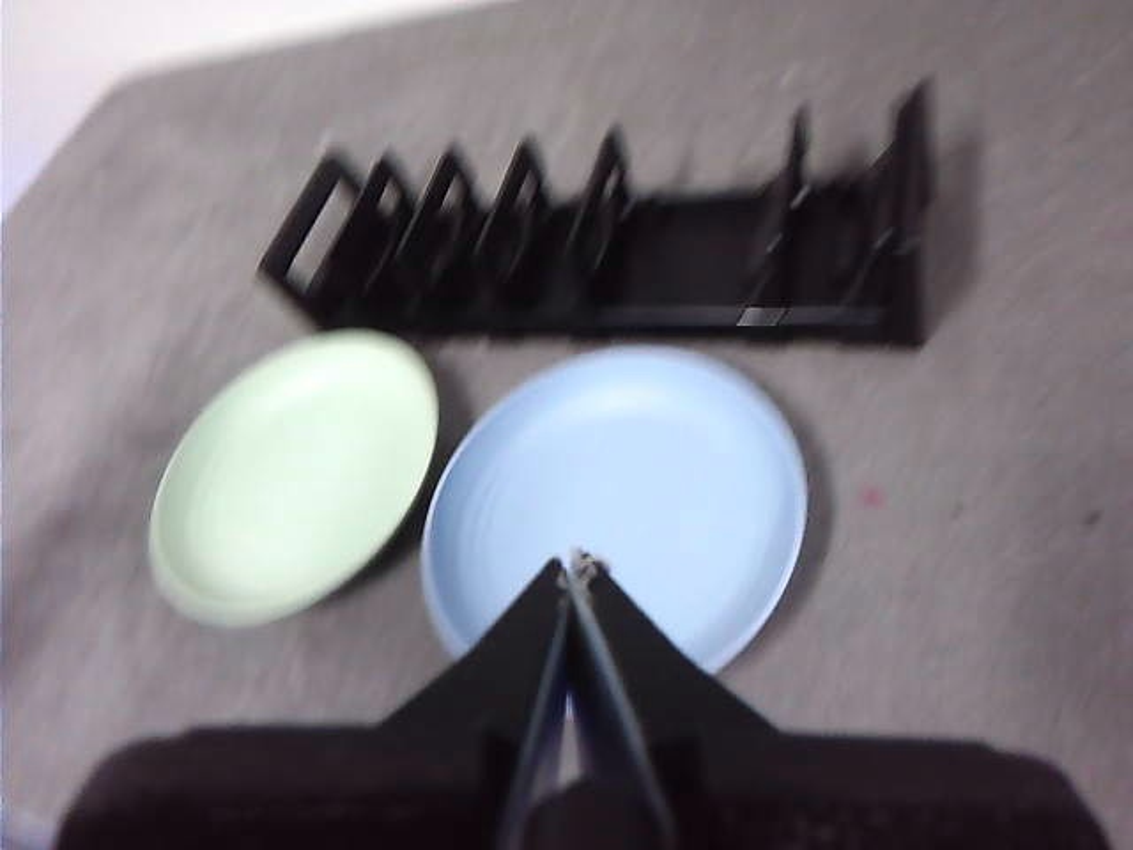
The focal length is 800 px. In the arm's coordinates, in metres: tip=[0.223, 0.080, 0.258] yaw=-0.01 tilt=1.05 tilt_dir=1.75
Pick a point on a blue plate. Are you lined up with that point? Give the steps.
Blue plate: pixel (615, 500)
Going straight down, the gripper lands at: (770, 840)
Offset right in the picture ≈ -0.059 m
Offset up in the picture ≈ 0.166 m
Picture right, in the arm's axes = (cos(yaw), sin(yaw)) = (cos(-0.01), sin(-0.01)) = (1.000, -0.010)
Picture up, in the arm's axes = (-sin(yaw), cos(yaw)) = (0.010, 1.000)
Move = offset right * picture right + offset up * picture up = -0.059 * (1.000, -0.010) + 0.166 * (0.010, 1.000) = (-0.057, 0.167) m
Goal = tip + move = (0.223, 0.080) + (-0.057, 0.167) = (0.166, 0.247) m
Distance to move = sqrt((-0.057)^2 + 0.167^2) = 0.176 m
Lined up (within 0.02 m)? 0.176 >= 0.02, so no
